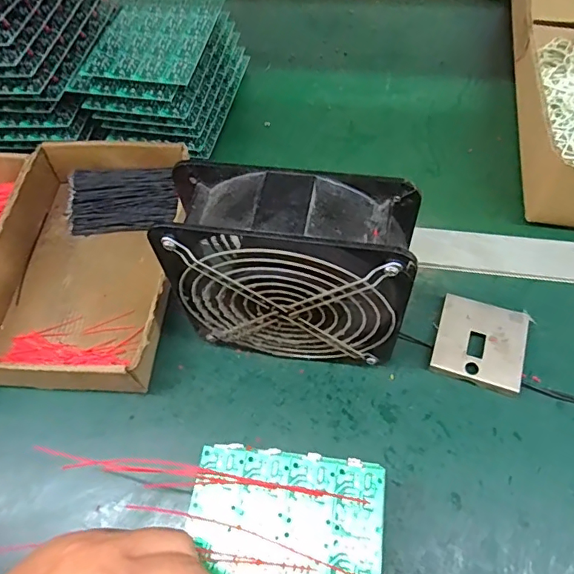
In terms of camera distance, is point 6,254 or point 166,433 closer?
point 166,433

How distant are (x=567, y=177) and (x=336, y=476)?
0.30m

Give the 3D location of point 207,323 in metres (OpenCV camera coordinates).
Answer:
(-0.057, 0.026, 0.349)

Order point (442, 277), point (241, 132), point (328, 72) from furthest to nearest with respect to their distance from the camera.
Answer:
point (328, 72) > point (241, 132) > point (442, 277)

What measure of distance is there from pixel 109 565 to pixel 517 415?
0.28 meters

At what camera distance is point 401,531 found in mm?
313

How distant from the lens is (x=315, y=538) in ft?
0.83

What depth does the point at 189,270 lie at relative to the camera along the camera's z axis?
29.0 centimetres

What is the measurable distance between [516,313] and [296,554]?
248mm

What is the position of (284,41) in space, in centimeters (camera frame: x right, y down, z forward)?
(-0.4, -31.6, 62.1)

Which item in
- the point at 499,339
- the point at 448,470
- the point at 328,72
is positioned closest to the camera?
the point at 448,470

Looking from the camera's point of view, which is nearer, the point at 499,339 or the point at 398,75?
the point at 499,339

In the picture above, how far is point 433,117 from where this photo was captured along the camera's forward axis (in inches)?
21.06

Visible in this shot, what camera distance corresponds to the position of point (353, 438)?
0.34m

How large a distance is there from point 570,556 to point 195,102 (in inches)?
18.69

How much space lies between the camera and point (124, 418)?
0.36 meters

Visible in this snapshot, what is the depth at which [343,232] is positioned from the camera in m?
0.26

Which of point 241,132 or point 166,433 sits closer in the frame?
point 166,433

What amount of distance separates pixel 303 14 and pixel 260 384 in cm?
53.0

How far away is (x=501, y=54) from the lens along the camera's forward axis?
23.29 inches

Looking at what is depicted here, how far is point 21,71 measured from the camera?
427 mm

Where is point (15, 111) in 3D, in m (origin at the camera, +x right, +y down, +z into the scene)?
(-0.269, -0.174, 0.478)

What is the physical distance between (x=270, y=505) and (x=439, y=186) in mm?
350
